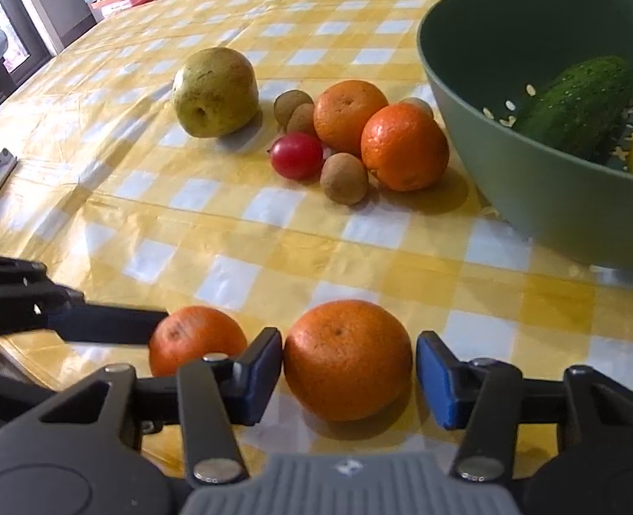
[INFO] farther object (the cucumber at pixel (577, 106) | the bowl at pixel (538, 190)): the cucumber
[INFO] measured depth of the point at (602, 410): 7.1 cm
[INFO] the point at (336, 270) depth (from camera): 21.2 cm
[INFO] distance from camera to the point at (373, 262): 20.9 cm
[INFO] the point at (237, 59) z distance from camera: 27.4 cm
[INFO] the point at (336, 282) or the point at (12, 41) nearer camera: the point at (336, 282)
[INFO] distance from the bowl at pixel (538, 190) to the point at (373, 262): 9.1 cm
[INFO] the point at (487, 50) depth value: 22.4 cm
